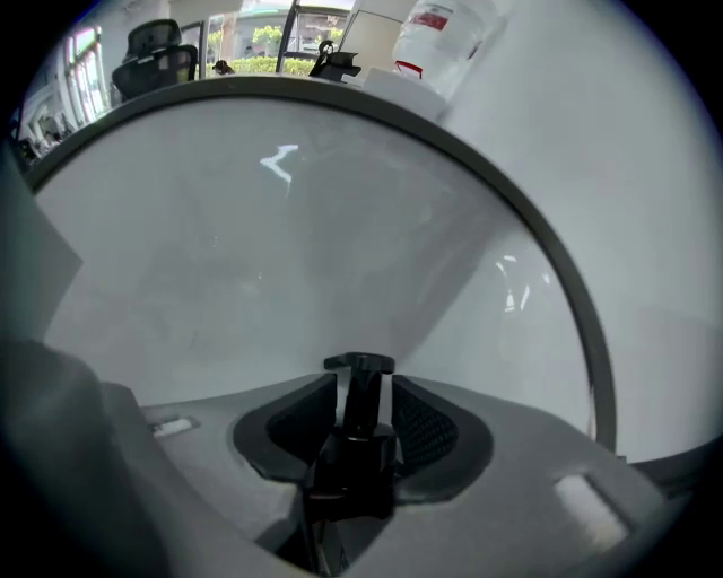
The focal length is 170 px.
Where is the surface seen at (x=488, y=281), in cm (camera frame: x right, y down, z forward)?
(7.7, -0.5, 9.1)

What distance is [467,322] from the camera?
96 millimetres

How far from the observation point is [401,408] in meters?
0.082

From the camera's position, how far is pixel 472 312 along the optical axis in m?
0.095

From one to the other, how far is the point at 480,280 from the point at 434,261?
3.2 cm

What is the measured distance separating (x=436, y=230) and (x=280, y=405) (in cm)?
12.0

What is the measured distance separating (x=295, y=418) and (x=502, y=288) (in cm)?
13.1

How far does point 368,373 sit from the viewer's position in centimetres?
9.1

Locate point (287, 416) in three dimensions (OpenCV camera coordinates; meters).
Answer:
(-0.030, 0.050, 0.055)

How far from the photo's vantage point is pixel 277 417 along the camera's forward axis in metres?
0.052

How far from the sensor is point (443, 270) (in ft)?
0.330

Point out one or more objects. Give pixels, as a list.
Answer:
- pump bottle (358, 446)
- basin (284, 250)

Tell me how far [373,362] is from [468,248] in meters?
0.089

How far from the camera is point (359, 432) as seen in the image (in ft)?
0.282

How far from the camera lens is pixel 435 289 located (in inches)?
4.12
